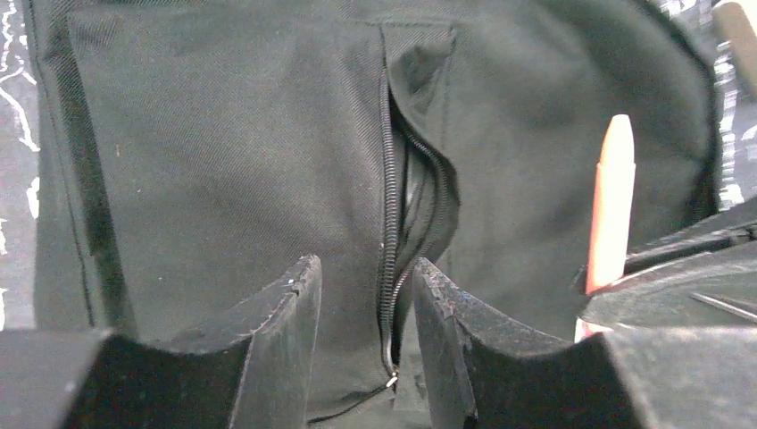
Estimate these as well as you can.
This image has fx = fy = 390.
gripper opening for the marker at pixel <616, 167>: 1.2 cm
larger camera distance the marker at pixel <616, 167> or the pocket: the pocket
